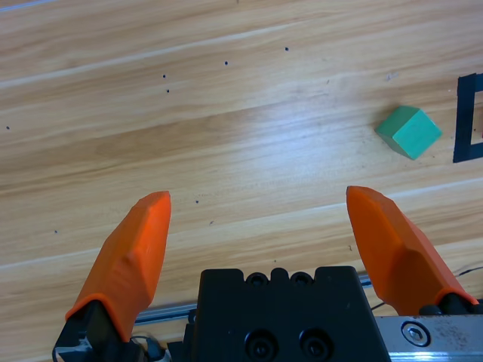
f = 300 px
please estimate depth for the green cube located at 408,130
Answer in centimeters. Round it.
31cm.
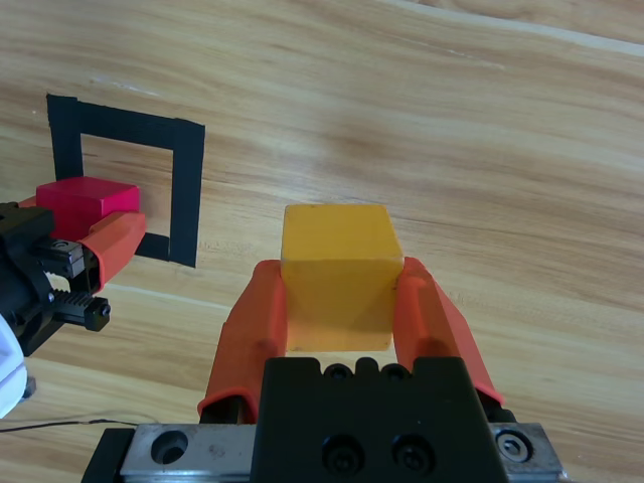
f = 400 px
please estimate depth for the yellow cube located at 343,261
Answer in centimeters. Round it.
12cm.
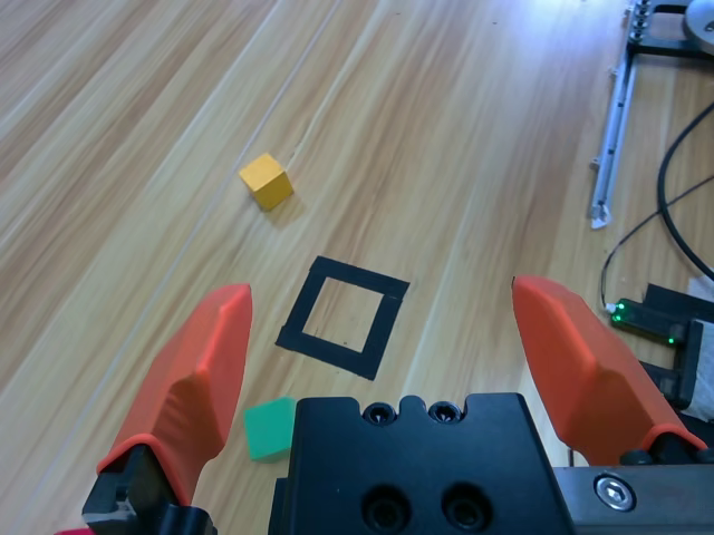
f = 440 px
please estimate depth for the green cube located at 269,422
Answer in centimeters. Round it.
35cm.
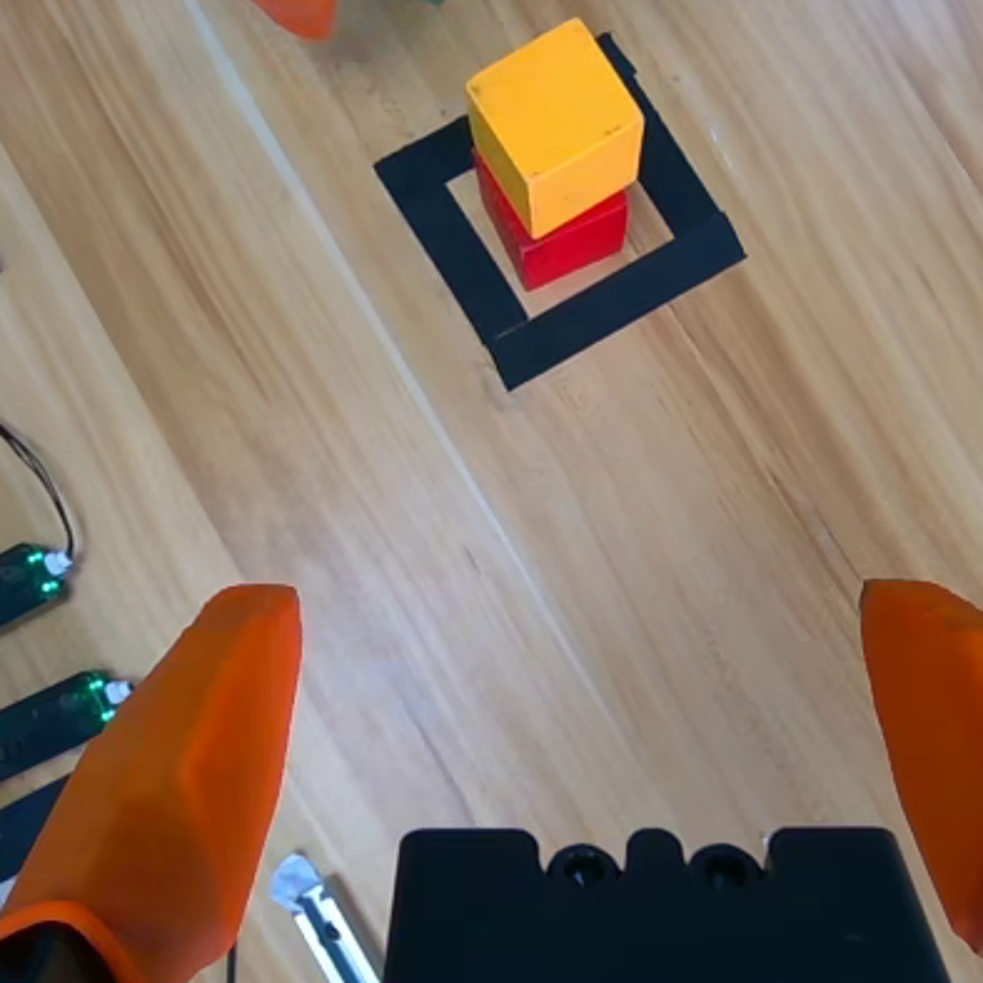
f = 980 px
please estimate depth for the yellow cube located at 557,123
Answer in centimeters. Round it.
29cm.
